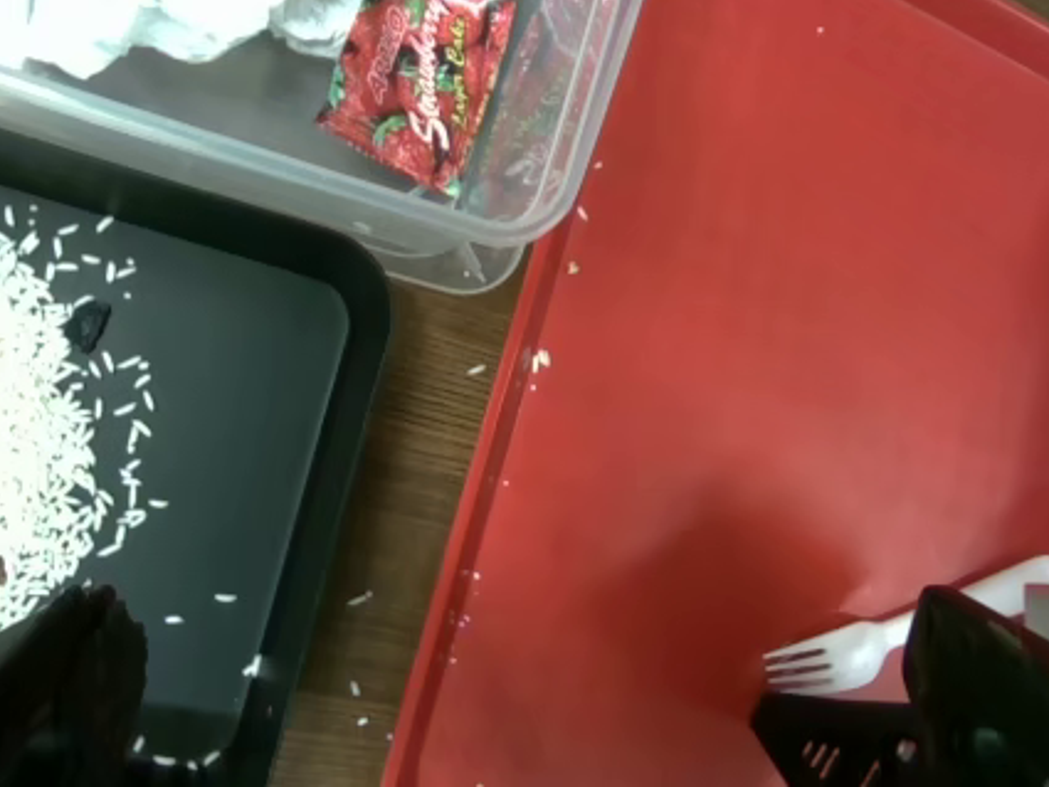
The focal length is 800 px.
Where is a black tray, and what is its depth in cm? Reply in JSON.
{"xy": [257, 314], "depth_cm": 26.7}
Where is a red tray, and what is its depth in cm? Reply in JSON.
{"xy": [837, 309], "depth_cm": 33.6}
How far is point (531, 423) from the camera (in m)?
0.294
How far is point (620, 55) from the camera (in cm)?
19.7
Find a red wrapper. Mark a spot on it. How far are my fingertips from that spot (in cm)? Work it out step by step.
Where the fingertips would meet: pixel (518, 630), depth ≈ 9.5 cm
Red wrapper: pixel (433, 25), depth ≈ 27.3 cm
Forward = object depth - fingertip depth = 27.3 - 9.5 = 17.8 cm
Right of the fingertips ≈ -3.1 cm
Down from the fingertips ≈ -14.3 cm
Straight-line distance = √(forward² + right² + down²) = √(17.8² + (-3.1)² + (-14.3)²) = 23.0 cm
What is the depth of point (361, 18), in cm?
25.6
